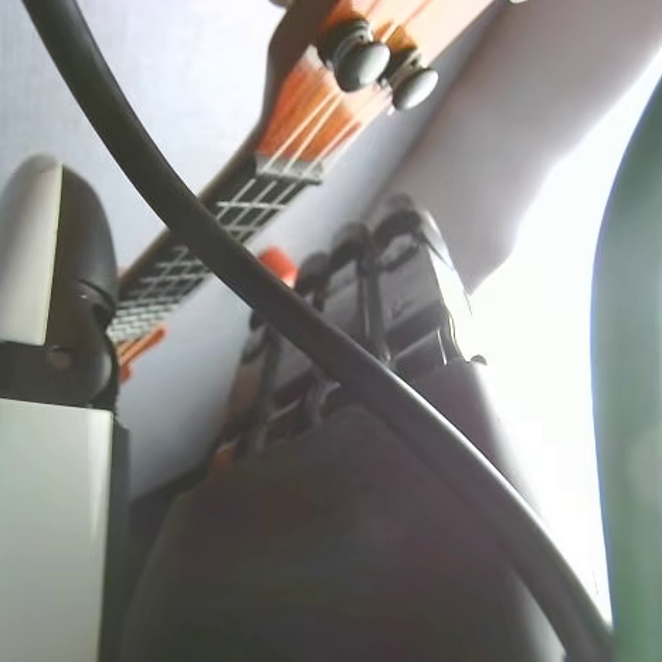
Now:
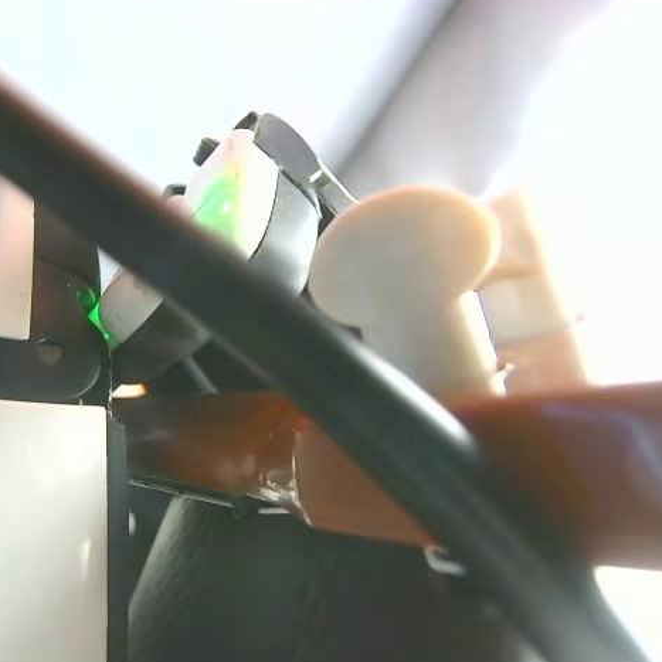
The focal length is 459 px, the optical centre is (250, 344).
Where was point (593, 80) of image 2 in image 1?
[564, 190]
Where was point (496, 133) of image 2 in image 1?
[477, 242]
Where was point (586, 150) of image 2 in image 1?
[567, 251]
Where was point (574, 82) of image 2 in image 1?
[547, 194]
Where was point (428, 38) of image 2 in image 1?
[399, 164]
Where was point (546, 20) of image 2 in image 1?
[512, 143]
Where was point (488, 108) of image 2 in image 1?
[465, 220]
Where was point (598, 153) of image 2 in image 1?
[580, 253]
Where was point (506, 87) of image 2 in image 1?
[481, 201]
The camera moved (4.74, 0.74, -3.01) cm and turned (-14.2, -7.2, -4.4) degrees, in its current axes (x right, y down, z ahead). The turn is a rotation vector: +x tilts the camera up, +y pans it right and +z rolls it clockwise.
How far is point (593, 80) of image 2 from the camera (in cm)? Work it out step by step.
In image 1: (564, 190)
Lens distortion: small
With the camera's turn undone = (564, 190) rotated by (14.2, 7.2, 4.4) degrees = (727, 56)
Disparity in x = 727 - 593 = 134 px
Pixels from centre = 727 - 250 = 477 px
Depth = (focal length * move right - pixels from centre * move ahead) / disparity = (459 * 4.74 - 477 * (-3.01)) / 134 = (2175.66 - (-1435.77)) / 134 = 3611.43 / 134 = 27.0 cm
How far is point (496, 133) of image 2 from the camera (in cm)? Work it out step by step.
In image 1: (477, 242)
Lens distortion: small
With the camera's turn undone = (477, 242) rotated by (14.2, 7.2, 4.4) degrees = (594, 123)
Disparity in x = 594 - 496 = 98 px
Pixels from centre = 594 - 250 = 344 px
Depth = (focal length * move right - pixels from centre * move ahead) / disparity = (459 * 4.74 - 344 * (-3.01)) / 98 = (2175.66 - (-1035.44)) / 98 = 3211.1 / 98 = 32.8 cm
